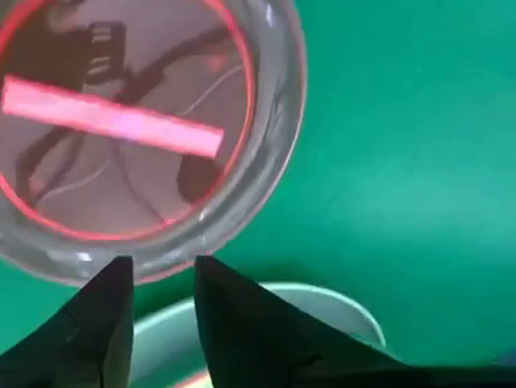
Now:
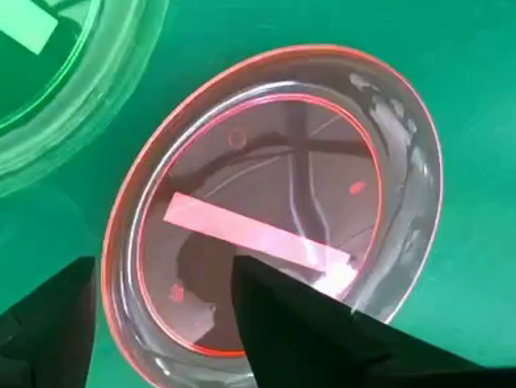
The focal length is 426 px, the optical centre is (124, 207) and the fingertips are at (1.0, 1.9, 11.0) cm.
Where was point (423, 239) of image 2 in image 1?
[290, 112]
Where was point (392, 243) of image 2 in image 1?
[260, 114]
